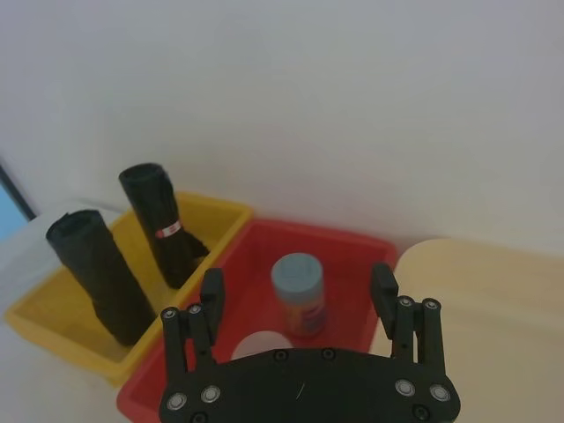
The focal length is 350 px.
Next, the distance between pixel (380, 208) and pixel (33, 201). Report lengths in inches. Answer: Close to 29.3 inches.
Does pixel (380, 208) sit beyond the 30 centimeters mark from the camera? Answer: yes
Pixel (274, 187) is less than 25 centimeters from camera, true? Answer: no
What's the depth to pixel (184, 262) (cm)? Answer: The depth is 42.1 centimeters.
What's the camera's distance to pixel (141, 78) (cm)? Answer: 40.3 centimeters or so.
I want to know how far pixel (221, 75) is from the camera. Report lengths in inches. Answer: I'd say 14.0 inches.
